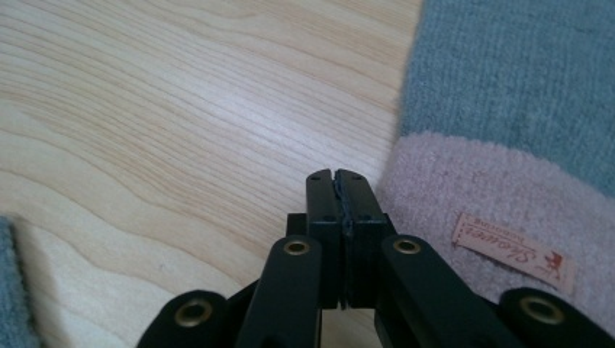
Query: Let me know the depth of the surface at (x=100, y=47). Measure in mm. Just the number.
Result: 152
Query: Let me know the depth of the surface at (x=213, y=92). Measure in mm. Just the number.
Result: 139
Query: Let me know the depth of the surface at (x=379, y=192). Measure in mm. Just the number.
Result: 99
